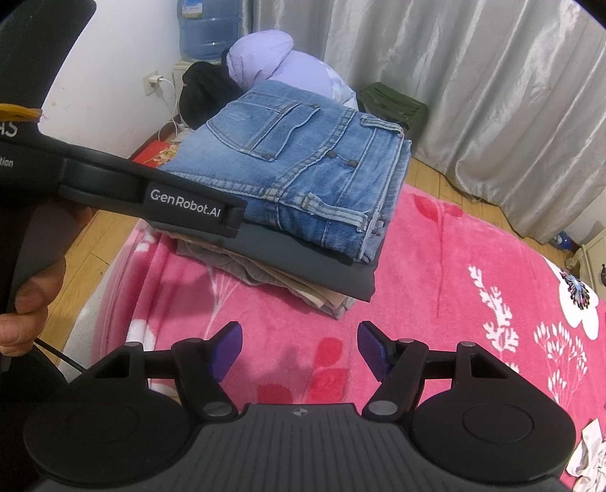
### Range to the point at (436, 310)? (in cm)
31.4 cm

### How far away does the pink floral bed blanket at (436, 265) sit from the point where this was shot? (in cm)
34.9 cm

### Estimate the camera's range to the point at (503, 329). (in cm)
30.0 cm

### I'd like to know which is nearer the camera: the point at (340, 95) or the point at (488, 214).
The point at (340, 95)

### What's the distance to the point at (231, 250) from the camera position? (in cm)
23.0 cm

